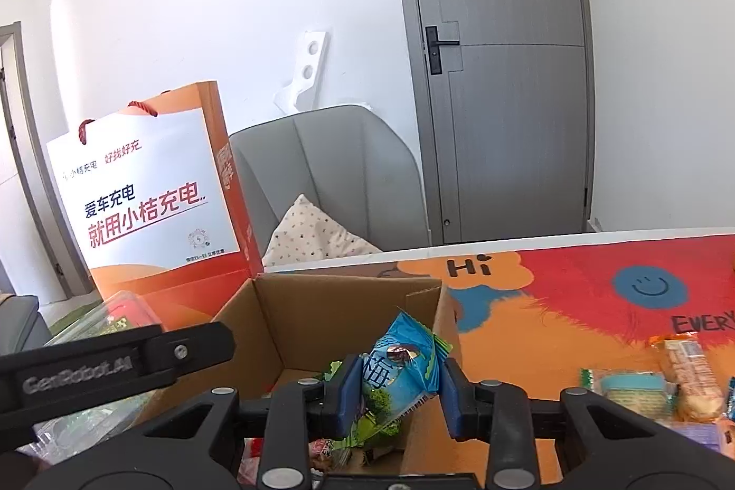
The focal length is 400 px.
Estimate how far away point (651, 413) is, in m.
0.224
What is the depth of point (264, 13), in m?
1.484
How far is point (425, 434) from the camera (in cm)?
16.1
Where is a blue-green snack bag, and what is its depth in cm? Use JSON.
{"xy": [401, 375], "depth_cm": 12.9}
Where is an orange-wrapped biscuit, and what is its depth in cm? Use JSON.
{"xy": [685, 366], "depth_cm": 24.6}
